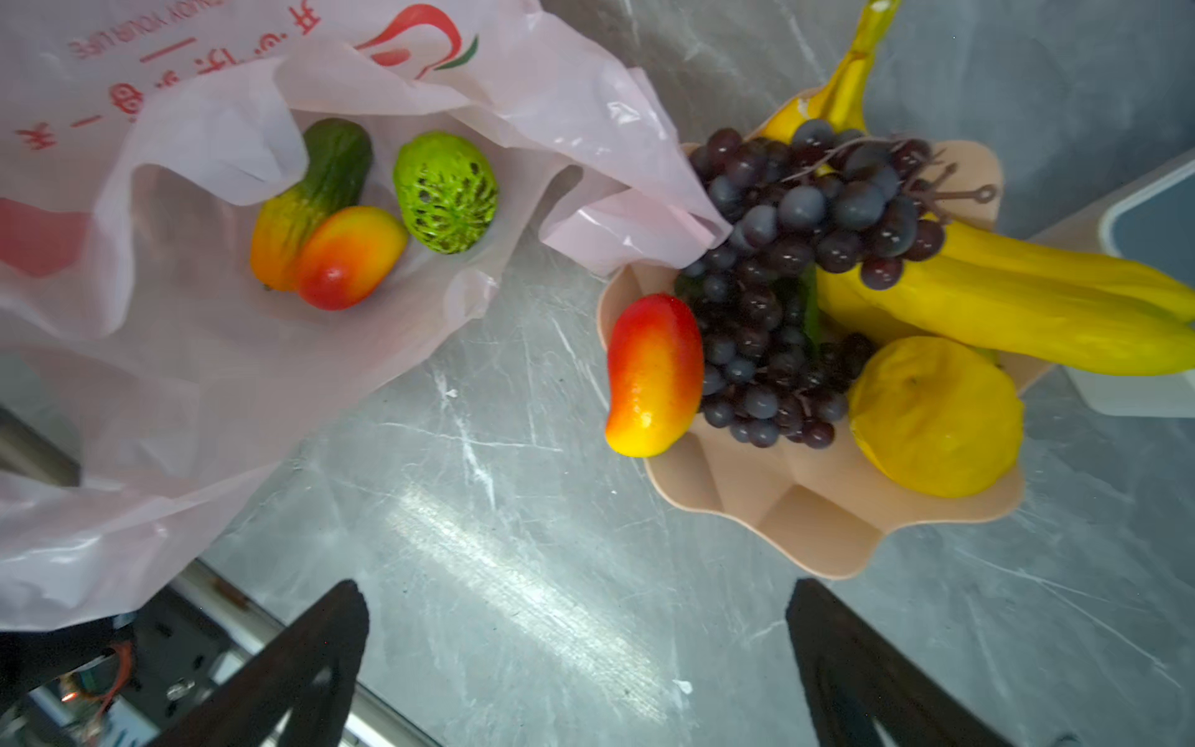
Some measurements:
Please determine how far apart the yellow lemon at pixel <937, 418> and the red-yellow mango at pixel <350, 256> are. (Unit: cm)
35.2 cm
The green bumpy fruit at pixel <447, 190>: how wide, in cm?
6.3 cm
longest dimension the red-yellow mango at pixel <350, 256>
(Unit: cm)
7.8 cm
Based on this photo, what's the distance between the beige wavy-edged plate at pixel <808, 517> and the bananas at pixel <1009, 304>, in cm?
13.8 cm
